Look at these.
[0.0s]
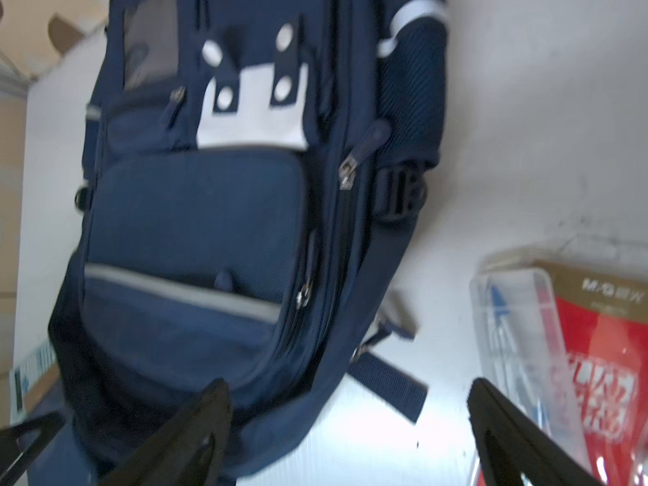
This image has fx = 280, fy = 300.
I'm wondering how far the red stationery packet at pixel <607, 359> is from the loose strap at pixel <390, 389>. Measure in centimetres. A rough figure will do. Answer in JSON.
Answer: {"value_cm": 13}
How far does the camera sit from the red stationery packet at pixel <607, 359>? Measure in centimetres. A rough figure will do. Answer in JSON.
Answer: {"value_cm": 14}
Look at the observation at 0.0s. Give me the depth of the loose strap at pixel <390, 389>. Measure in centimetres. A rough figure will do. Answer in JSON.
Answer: {"value_cm": 19}
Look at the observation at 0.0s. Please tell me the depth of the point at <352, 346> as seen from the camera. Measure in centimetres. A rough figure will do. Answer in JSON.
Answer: {"value_cm": 18}
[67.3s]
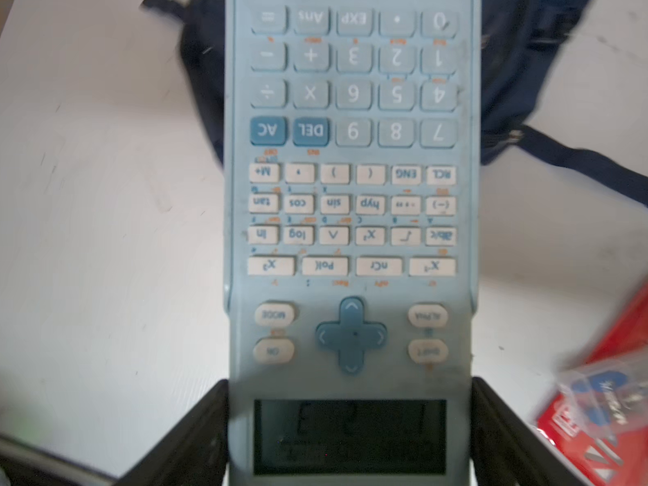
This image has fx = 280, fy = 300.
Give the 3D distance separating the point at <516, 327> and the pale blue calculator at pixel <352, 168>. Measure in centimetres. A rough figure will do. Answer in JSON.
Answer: {"value_cm": 24}
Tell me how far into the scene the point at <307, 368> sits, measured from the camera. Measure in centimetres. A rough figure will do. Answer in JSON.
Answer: {"value_cm": 8}
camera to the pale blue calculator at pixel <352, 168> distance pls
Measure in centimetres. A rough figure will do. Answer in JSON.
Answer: {"value_cm": 8}
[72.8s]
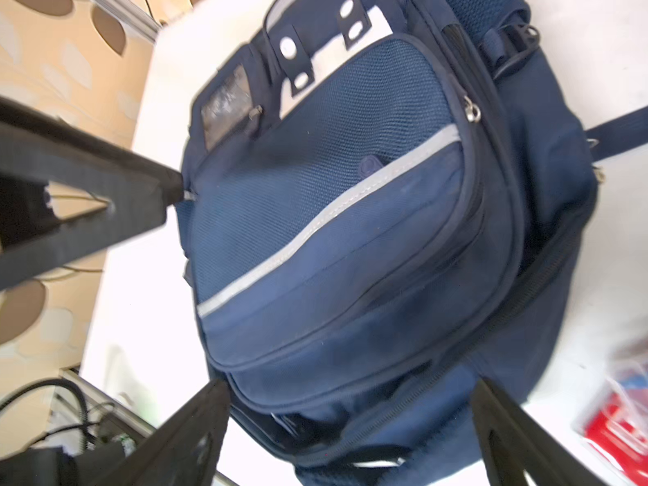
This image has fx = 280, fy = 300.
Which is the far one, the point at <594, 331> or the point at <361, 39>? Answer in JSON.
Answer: {"value": "point at <361, 39>"}
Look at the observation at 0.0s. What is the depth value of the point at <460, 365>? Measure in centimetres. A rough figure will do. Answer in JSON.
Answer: {"value_cm": 17}
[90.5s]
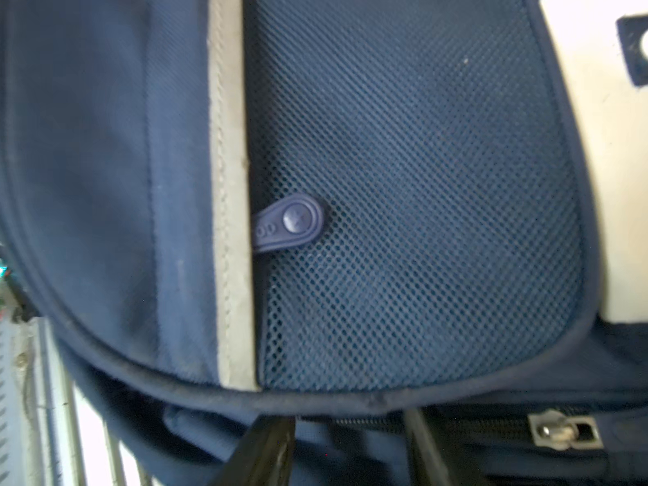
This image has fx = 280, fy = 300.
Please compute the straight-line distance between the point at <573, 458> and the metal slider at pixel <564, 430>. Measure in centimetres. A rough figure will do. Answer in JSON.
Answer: {"value_cm": 1}
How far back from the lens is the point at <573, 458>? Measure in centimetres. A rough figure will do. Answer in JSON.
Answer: {"value_cm": 8}
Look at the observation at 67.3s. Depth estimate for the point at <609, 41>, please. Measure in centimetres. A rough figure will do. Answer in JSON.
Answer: {"value_cm": 25}
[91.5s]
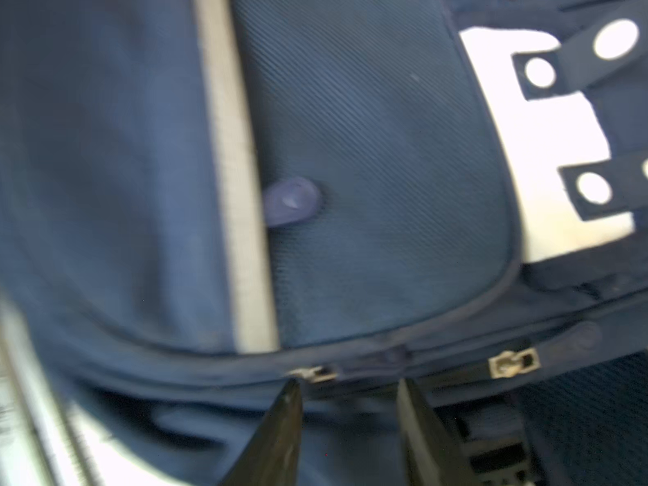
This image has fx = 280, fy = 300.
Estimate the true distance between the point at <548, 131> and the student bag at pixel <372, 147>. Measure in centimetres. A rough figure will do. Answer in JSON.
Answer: {"value_cm": 8}
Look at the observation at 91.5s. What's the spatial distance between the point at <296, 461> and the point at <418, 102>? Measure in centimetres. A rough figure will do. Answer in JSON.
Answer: {"value_cm": 13}
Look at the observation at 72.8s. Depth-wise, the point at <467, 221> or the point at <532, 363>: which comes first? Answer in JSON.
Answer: {"value": "point at <467, 221>"}
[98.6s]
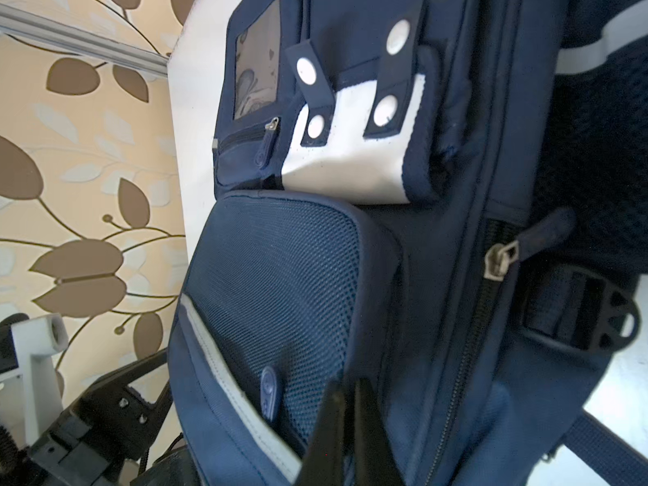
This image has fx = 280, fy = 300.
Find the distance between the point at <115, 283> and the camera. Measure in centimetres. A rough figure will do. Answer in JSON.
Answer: {"value_cm": 65}
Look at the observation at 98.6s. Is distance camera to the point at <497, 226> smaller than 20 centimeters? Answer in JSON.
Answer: {"value": true}
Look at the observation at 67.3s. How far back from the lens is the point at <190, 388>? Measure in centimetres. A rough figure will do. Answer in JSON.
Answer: {"value_cm": 29}
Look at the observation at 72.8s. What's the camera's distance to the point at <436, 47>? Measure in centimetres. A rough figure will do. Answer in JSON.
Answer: {"value_cm": 17}
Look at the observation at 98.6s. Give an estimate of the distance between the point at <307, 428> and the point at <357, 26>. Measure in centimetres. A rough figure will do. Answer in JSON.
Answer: {"value_cm": 19}
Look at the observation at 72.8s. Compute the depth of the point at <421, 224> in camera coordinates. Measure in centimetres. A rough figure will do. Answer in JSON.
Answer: {"value_cm": 14}
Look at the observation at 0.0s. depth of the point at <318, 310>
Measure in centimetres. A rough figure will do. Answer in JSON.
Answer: {"value_cm": 18}
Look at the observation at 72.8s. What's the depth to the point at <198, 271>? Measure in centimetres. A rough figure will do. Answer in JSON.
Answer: {"value_cm": 24}
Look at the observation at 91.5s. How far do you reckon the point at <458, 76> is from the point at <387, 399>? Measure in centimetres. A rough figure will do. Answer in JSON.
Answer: {"value_cm": 13}
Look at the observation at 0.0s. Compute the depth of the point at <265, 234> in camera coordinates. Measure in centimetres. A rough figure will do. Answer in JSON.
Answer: {"value_cm": 19}
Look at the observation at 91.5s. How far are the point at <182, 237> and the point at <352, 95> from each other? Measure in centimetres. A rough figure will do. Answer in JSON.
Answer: {"value_cm": 7}
